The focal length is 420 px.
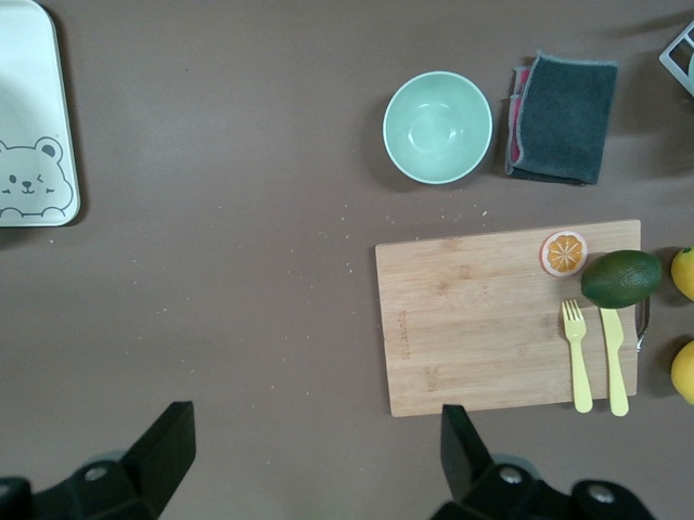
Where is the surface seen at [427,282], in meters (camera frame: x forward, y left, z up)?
(0.534, -0.099, -0.026)

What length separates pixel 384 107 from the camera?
0.512m

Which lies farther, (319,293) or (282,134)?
(319,293)

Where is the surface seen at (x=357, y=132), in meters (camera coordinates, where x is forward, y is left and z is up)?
(0.518, -0.009, 0.160)

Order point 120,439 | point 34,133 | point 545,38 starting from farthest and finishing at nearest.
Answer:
point 120,439, point 34,133, point 545,38

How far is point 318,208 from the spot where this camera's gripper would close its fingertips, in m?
0.395

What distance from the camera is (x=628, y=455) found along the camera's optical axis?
58.5cm

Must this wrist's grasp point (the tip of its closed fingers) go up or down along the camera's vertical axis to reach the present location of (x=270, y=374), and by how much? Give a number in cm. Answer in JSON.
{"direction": "down", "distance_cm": 9.6}

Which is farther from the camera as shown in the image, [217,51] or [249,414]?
[249,414]

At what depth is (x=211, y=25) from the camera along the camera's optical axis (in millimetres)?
501

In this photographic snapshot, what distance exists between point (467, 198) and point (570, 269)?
156 millimetres

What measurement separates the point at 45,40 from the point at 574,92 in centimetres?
63.7

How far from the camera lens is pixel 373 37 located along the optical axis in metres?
0.498

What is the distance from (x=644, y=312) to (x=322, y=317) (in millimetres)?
423

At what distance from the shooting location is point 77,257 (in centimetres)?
55.8

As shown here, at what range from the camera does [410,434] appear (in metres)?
0.590

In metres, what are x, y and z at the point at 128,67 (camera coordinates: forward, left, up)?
(0.513, 0.273, 0.240)

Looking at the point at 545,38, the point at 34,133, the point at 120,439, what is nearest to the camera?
the point at 545,38

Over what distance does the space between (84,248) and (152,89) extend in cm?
22.9

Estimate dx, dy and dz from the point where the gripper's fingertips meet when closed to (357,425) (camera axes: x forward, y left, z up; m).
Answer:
(0.427, -0.021, -0.171)

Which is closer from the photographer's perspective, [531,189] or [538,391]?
[531,189]

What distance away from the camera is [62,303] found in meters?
0.570

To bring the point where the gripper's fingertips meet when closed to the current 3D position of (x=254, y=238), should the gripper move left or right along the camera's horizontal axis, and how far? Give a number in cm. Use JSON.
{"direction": "left", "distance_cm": 11.3}

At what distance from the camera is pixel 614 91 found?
500mm

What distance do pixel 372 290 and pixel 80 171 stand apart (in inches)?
16.08

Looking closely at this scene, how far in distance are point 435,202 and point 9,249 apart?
57.0 centimetres

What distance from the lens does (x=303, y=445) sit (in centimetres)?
59.9
